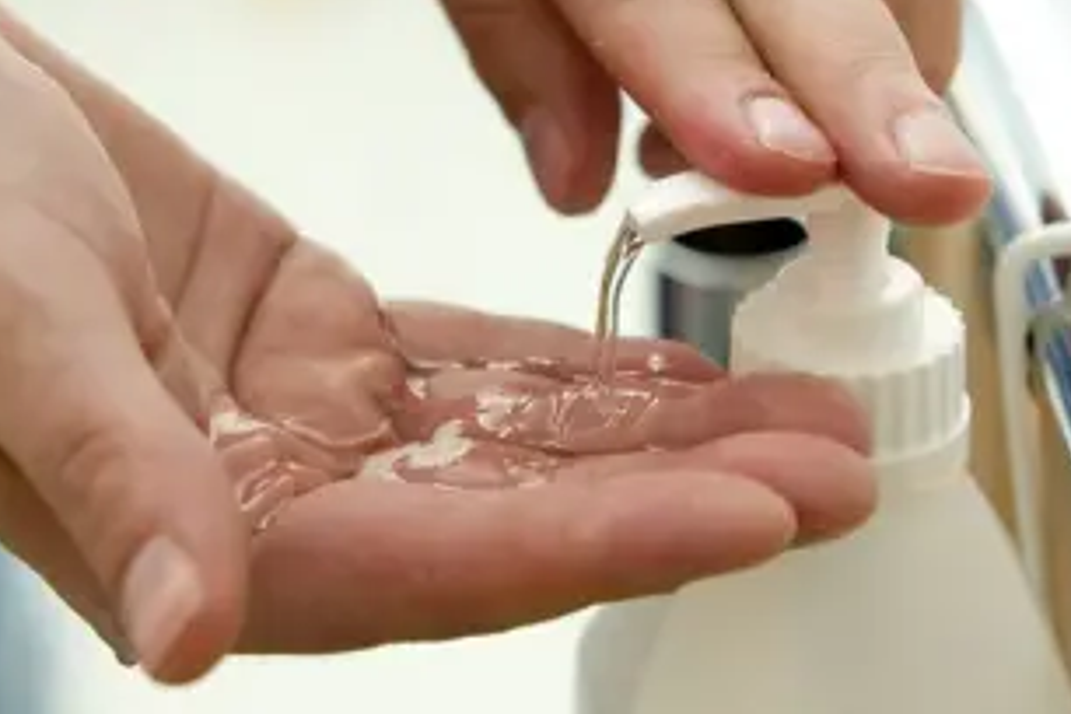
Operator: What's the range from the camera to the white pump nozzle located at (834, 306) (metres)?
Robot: From where the picture was taken, the white pump nozzle located at (834, 306) is about 0.549 m away.
